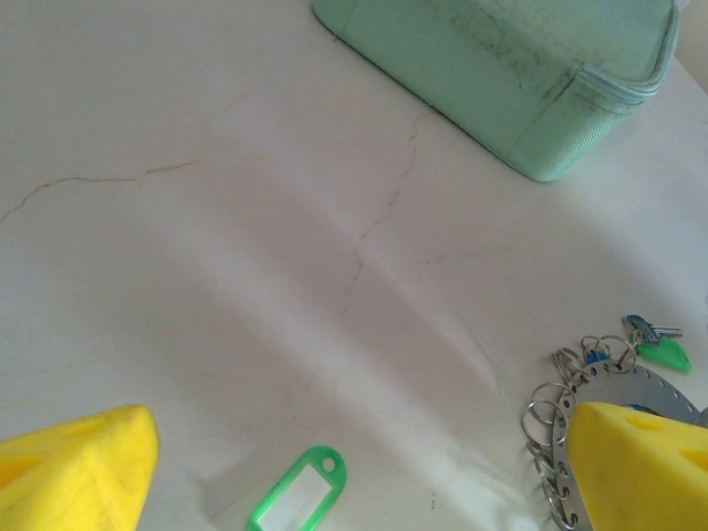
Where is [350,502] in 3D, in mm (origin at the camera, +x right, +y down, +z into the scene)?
(-2, 99, 181)

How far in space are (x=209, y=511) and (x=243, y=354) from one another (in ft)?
0.205

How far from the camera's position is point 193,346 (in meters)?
0.190

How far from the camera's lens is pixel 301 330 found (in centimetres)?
21.1

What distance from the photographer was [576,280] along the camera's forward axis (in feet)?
0.967

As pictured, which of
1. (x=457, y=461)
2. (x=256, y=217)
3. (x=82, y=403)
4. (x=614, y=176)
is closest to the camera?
(x=82, y=403)

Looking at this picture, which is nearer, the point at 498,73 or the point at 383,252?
the point at 383,252

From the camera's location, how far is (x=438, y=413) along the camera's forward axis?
0.701ft

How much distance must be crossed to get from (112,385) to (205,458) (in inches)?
1.86

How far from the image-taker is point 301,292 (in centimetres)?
22.1

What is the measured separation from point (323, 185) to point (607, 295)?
0.209 m

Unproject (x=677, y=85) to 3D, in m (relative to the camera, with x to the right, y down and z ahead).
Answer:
(0.399, -0.221, 0.531)

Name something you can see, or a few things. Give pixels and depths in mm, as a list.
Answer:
- green tag [666, 353]: 285 mm
- blue key [647, 329]: 289 mm
- green-framed tag [299, 505]: 173 mm
- counter [222, 242]: 219 mm
- green box [510, 77]: 287 mm

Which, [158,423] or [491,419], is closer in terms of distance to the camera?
[158,423]

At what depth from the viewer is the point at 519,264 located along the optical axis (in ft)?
0.929

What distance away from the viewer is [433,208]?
0.282 metres

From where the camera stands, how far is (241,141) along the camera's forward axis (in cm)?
25.6

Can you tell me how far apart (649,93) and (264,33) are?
26.2 centimetres
